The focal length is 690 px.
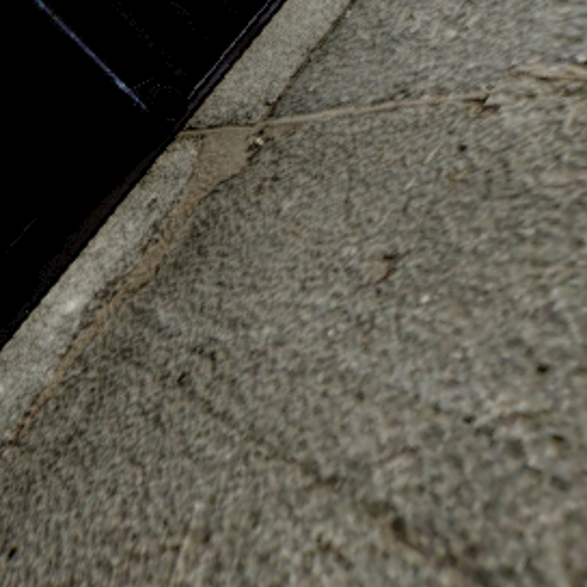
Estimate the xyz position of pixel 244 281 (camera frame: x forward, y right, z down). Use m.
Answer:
(4.02, -0.29, -0.09)

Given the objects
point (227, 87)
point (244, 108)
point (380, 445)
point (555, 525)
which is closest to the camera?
point (555, 525)

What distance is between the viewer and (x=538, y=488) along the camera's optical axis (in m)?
2.21

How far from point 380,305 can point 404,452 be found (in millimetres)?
746

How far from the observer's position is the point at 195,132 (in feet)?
20.5

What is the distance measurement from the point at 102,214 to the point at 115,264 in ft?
3.46

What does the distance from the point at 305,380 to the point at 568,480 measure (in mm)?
1248

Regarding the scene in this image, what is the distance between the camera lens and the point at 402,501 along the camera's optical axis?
2486 mm

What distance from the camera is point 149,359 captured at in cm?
417

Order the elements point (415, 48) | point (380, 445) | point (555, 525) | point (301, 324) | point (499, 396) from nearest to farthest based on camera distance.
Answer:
point (555, 525)
point (499, 396)
point (380, 445)
point (301, 324)
point (415, 48)

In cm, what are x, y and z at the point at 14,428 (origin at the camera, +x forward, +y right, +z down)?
(480, -193, 90)

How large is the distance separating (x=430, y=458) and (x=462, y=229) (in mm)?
1059

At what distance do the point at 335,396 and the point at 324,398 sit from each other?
56mm

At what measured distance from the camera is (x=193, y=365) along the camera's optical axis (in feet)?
12.6

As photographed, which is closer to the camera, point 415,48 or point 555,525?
point 555,525

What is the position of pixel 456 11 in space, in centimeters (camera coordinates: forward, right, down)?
(439, 107, -186)

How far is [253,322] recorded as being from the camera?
3.71m

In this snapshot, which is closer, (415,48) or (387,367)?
(387,367)

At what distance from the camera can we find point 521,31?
12.3ft

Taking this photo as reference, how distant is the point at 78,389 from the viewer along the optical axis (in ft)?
14.9

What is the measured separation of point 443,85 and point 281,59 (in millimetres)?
2442

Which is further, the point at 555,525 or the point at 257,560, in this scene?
the point at 257,560

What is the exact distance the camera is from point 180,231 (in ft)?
16.6
